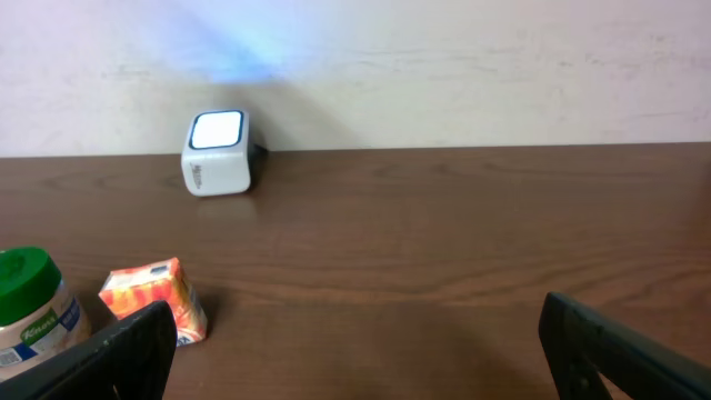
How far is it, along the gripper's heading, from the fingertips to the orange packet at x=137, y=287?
13.2 centimetres
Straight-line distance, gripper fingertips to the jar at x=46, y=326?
28.5 centimetres
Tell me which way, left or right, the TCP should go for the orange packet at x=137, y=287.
left
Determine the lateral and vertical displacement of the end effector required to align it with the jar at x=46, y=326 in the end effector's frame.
left: 22.5 centimetres, down: 12.2 centimetres
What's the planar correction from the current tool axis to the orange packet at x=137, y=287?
left: 15.3 centimetres, down: 9.1 centimetres
